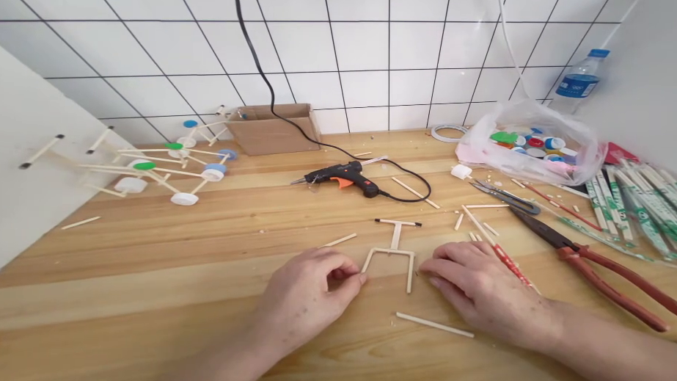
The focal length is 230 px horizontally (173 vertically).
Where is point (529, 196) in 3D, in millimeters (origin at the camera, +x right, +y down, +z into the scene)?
(310, 17, 324)

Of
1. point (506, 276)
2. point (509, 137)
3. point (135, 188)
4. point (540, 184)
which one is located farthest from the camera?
point (135, 188)

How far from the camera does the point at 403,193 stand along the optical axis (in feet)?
1.216

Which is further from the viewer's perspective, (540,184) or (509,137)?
(509,137)

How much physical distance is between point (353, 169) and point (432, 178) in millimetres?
145

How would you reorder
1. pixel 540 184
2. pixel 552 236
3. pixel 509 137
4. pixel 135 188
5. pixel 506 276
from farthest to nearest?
1. pixel 135 188
2. pixel 509 137
3. pixel 540 184
4. pixel 552 236
5. pixel 506 276

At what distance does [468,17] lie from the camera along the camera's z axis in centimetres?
30.2

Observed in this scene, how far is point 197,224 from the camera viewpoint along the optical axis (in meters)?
0.397

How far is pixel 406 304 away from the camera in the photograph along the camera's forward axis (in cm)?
26.2

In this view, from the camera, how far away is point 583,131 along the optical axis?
28.7cm

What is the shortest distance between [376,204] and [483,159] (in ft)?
0.747

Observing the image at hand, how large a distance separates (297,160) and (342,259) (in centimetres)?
31.1

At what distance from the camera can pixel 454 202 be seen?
34.4 centimetres

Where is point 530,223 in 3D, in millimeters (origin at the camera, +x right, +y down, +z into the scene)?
(266, 65, 282)

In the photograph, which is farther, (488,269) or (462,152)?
(462,152)

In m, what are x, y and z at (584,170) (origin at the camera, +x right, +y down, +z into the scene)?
(0.410, -0.039, 0.302)

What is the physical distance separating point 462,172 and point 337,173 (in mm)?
220

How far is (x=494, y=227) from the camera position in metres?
0.297

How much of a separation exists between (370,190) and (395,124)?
0.906 ft

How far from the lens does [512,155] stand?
1.125ft

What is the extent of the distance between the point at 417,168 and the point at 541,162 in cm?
21.6

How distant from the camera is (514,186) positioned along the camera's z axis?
0.345 meters

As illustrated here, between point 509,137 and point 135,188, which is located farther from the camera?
point 135,188
